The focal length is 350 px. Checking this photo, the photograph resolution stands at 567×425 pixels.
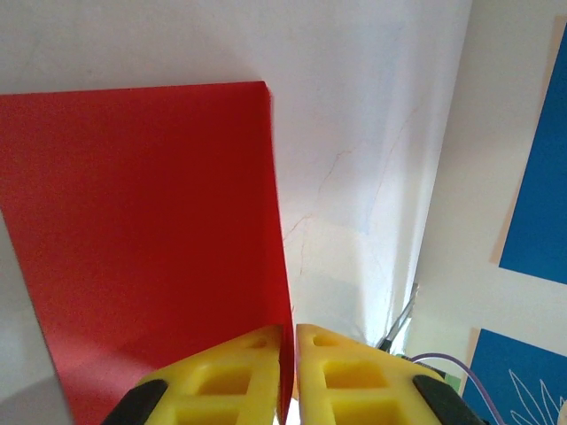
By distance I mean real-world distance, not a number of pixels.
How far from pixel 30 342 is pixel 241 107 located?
3.80 inches

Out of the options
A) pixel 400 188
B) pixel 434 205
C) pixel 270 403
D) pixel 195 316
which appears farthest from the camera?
pixel 434 205

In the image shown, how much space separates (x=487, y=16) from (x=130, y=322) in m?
0.683

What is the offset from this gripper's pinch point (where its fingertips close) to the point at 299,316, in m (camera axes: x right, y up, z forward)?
(0.009, -0.034, 0.135)

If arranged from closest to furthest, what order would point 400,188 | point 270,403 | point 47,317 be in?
point 270,403 < point 47,317 < point 400,188

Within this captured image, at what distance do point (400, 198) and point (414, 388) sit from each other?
1.172 feet

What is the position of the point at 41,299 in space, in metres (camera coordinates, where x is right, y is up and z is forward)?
(-0.061, -0.022, 0.086)

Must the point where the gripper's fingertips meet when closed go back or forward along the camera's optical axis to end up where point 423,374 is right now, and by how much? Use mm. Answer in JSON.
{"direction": "back", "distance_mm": 29}

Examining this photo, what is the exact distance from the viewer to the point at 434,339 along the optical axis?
699 millimetres

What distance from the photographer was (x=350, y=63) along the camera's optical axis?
20.8 centimetres

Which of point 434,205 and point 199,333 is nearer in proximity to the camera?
point 199,333

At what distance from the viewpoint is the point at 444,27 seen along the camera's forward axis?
39.7cm

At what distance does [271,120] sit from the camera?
0.494 ft

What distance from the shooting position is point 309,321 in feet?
0.806

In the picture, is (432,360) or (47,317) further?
(432,360)

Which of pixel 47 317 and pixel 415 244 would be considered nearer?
pixel 47 317

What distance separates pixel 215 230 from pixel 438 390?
0.091 metres

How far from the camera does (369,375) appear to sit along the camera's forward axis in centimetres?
7.0

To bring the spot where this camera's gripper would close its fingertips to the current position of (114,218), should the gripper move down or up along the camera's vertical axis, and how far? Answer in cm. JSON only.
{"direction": "up", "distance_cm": 3.3}

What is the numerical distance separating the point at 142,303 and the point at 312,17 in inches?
5.65

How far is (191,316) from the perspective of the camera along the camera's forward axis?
0.130 meters

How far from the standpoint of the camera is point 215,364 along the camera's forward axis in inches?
2.78

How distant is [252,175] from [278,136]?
0.030 meters

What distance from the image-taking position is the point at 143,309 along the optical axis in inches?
4.38

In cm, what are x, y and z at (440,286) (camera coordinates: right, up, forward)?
(30.4, -14.5, 67.3)

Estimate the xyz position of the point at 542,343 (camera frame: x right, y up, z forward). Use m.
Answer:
(0.450, -0.230, 0.600)

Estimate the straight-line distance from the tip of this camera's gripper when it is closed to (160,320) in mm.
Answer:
50
